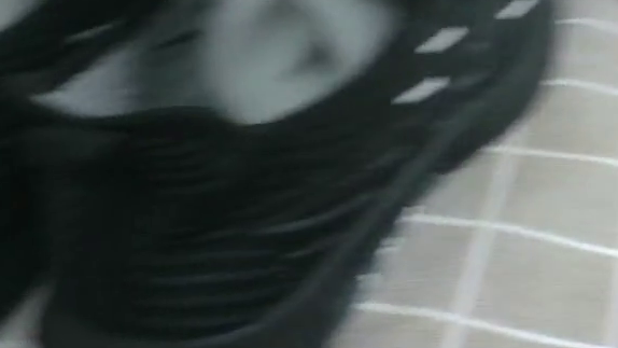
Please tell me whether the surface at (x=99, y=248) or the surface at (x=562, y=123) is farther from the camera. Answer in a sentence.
Measured from the camera, the farther of the surface at (x=99, y=248) and the surface at (x=562, y=123) is the surface at (x=562, y=123).

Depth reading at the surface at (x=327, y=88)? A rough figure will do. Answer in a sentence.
The surface at (x=327, y=88) appears at a camera distance of 26 cm.

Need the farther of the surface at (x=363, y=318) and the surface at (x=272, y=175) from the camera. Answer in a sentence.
Between the surface at (x=363, y=318) and the surface at (x=272, y=175), the more distant from the lens is the surface at (x=363, y=318).

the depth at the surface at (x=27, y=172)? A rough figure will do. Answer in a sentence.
Looking through the camera, the surface at (x=27, y=172) is about 31 cm away.

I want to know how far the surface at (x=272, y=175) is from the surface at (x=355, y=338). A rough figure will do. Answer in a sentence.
The actual distance between the surface at (x=272, y=175) and the surface at (x=355, y=338) is close to 7 cm.

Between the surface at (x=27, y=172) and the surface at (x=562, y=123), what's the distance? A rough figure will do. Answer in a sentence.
In the real scene, the surface at (x=27, y=172) and the surface at (x=562, y=123) are separated by 19 cm, point to point.

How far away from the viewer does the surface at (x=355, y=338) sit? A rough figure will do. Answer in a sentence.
The photo places the surface at (x=355, y=338) at a depth of 30 cm.

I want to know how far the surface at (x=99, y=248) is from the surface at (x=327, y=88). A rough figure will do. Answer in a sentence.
A straight line from the surface at (x=99, y=248) to the surface at (x=327, y=88) would be 7 cm long.

